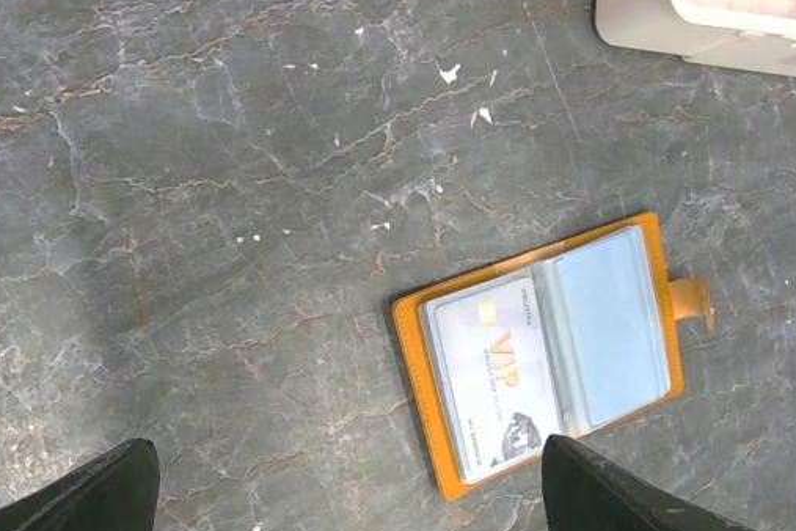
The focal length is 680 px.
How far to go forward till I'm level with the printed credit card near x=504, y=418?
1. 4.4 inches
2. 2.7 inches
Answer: 1
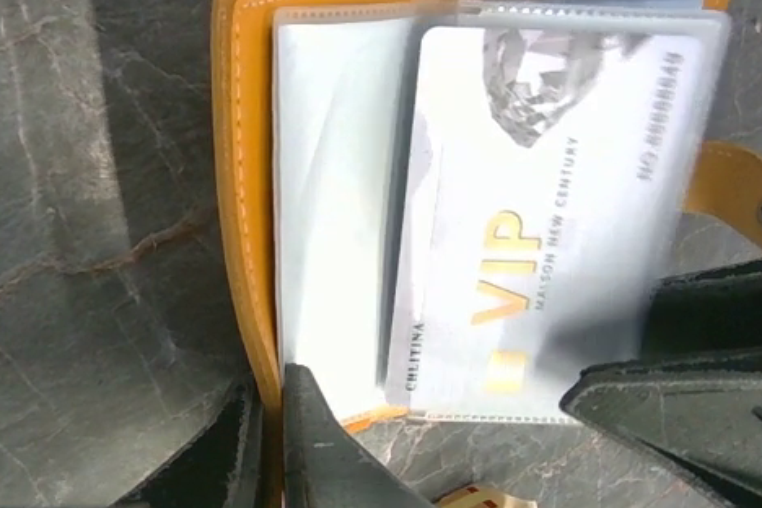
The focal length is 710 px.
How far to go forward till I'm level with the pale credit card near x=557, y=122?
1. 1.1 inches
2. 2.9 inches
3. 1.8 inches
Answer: 1
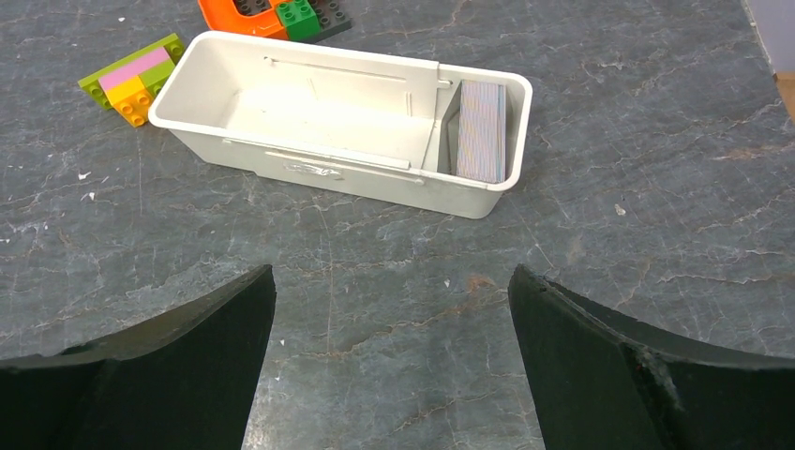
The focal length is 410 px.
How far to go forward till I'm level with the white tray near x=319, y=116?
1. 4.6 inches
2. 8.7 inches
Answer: 2
